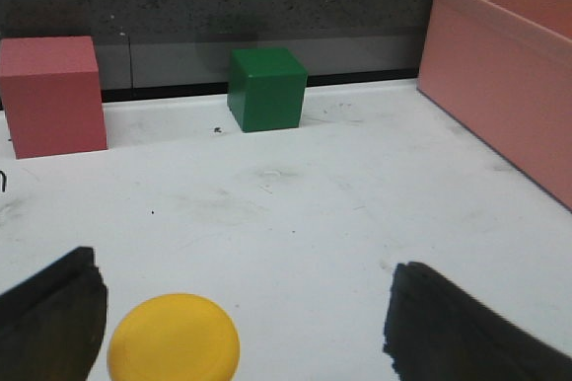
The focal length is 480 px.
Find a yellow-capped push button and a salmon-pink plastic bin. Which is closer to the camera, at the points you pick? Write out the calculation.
Yellow-capped push button: pixel (174, 347), depth ≈ 13.4 cm
Salmon-pink plastic bin: pixel (496, 65), depth ≈ 36.7 cm
Compare the depths: 13.4 < 36.7
Closer: yellow-capped push button
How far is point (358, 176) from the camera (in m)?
0.348
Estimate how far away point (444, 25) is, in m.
0.412
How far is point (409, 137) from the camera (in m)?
0.397
